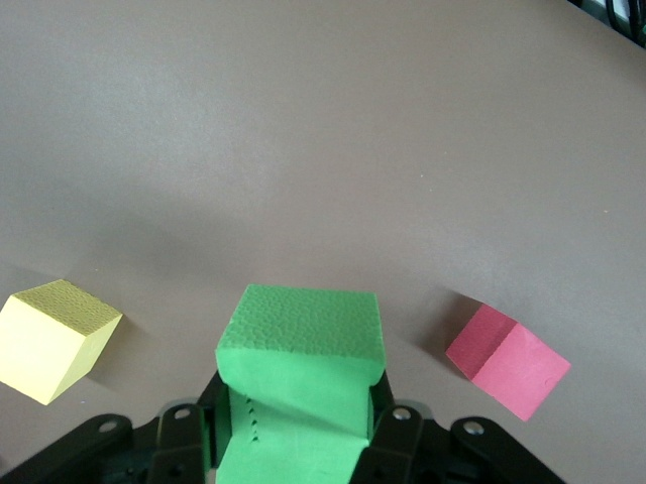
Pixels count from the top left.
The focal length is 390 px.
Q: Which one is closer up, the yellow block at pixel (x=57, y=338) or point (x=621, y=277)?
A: The yellow block at pixel (x=57, y=338) is the nearer one.
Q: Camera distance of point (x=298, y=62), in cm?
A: Its depth is about 32.6 centimetres.
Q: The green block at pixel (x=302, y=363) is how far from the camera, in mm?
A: That's 131 millimetres.
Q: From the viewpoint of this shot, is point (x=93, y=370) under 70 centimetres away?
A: yes
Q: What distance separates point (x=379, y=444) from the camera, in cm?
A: About 9.7 centimetres from the camera.
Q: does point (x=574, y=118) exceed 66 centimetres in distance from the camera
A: no
